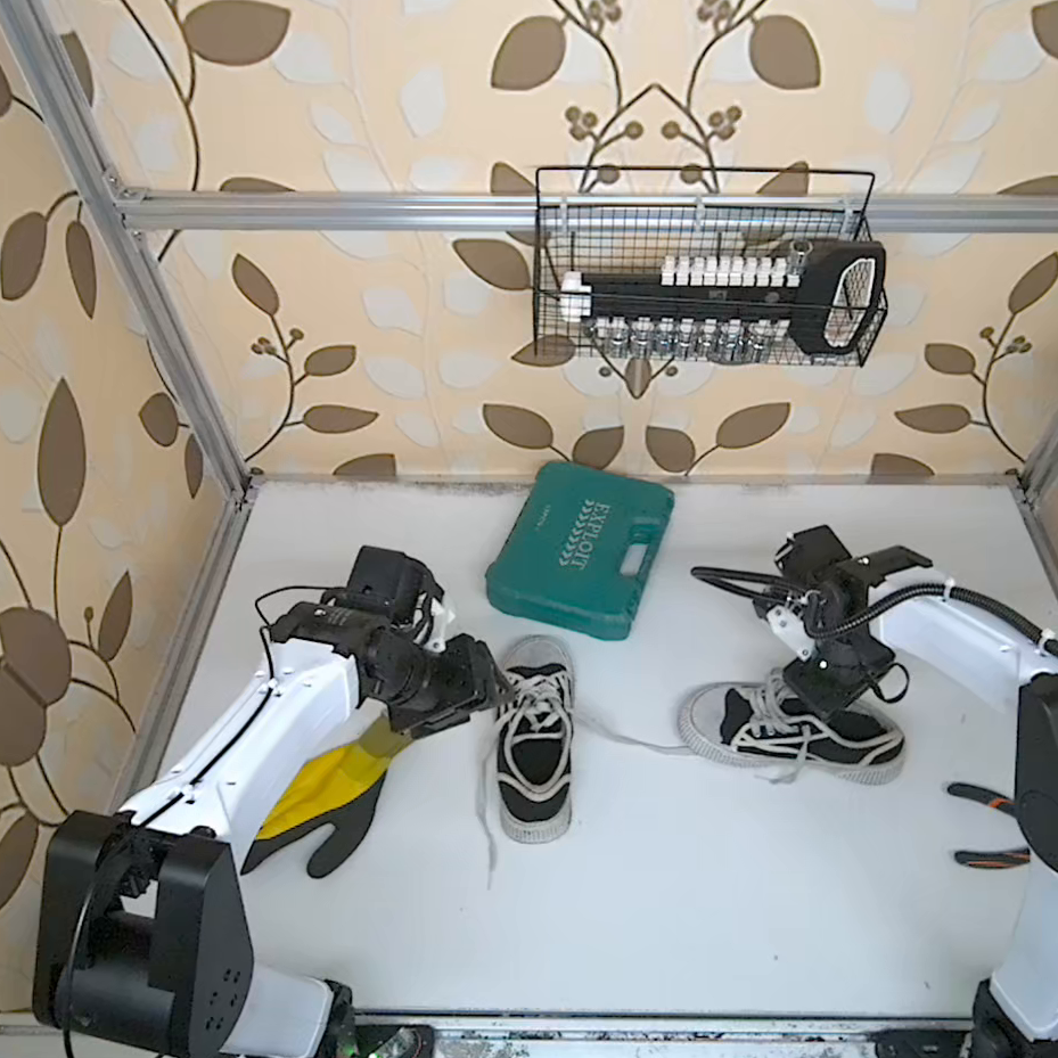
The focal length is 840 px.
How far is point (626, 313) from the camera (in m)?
0.879
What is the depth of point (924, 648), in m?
0.641
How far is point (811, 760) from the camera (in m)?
0.895
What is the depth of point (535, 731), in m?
0.902
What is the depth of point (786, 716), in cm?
91.0
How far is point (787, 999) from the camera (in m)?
0.781
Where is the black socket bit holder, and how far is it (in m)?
(823, 298), 0.856 m
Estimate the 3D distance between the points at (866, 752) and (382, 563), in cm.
54.4
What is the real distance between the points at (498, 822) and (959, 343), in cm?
83.2
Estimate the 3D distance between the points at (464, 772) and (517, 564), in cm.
27.8
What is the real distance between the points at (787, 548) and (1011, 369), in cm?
53.0
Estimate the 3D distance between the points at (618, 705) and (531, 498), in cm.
33.7
